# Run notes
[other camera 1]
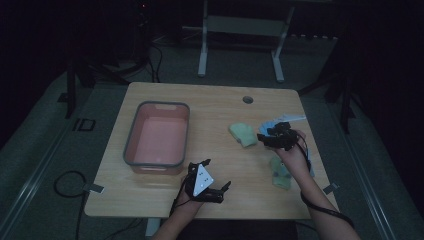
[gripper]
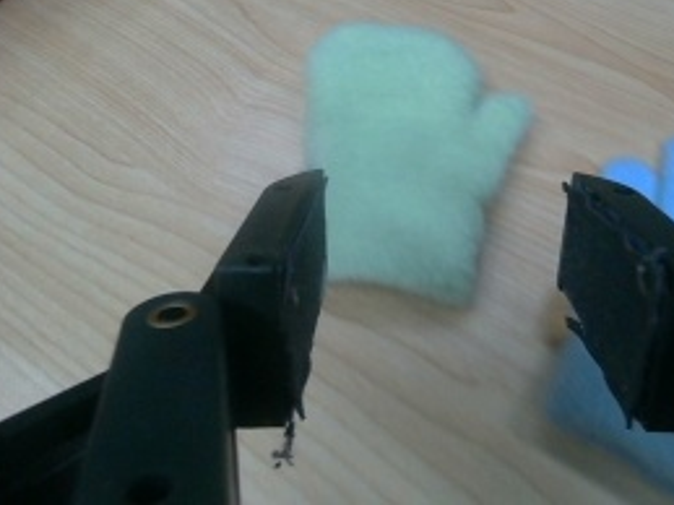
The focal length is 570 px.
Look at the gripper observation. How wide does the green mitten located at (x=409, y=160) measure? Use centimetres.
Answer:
7.4 cm
